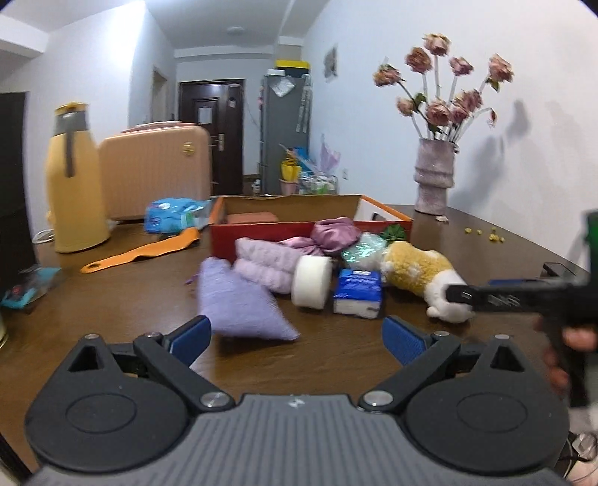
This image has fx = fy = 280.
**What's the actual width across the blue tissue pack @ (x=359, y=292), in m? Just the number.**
0.055

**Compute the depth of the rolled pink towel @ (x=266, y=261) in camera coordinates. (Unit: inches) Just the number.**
13.5

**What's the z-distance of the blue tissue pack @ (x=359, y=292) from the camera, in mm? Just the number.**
309

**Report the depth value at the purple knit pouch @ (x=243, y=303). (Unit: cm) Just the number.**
26.3

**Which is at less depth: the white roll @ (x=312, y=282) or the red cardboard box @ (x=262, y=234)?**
white roll

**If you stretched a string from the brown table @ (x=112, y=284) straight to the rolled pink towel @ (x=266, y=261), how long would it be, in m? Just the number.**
0.236

